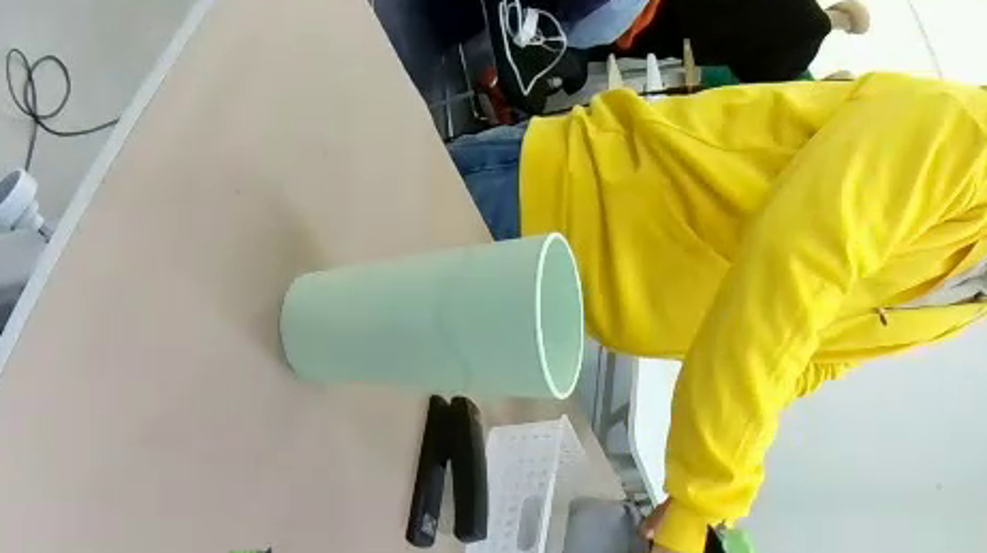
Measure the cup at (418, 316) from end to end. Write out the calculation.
Physical size ≈ 17.5 cm
Edge pixels: (280, 316), (582, 316)
Apparent size = 582 - 280 = 302 px
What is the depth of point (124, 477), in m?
0.331
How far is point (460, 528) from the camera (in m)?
0.581
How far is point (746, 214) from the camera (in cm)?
77.0
